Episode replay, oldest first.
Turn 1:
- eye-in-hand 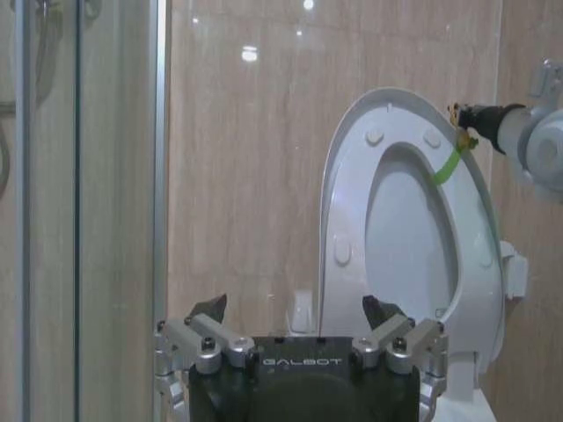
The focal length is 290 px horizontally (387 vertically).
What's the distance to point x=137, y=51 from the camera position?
730 millimetres
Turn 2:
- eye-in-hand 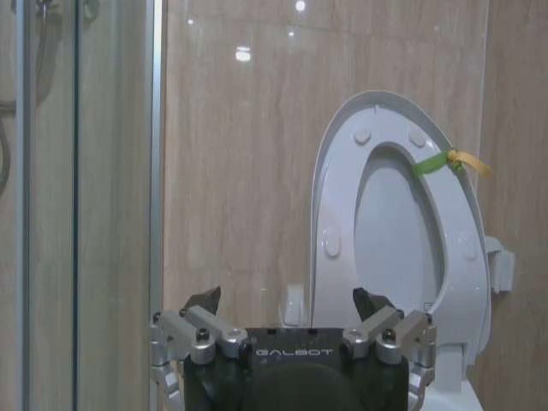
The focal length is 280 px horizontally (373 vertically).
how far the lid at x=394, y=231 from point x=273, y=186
379 millimetres
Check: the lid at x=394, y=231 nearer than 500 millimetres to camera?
No
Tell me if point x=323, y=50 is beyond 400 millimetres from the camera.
Yes
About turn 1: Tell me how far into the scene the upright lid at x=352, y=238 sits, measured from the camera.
569 millimetres
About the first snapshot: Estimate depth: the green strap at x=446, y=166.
625 millimetres
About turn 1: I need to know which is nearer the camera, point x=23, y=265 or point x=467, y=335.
Point x=23, y=265
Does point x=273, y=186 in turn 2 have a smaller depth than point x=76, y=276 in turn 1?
No
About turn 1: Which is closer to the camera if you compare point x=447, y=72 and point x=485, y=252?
Point x=485, y=252
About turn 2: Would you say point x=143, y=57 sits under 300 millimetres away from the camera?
No
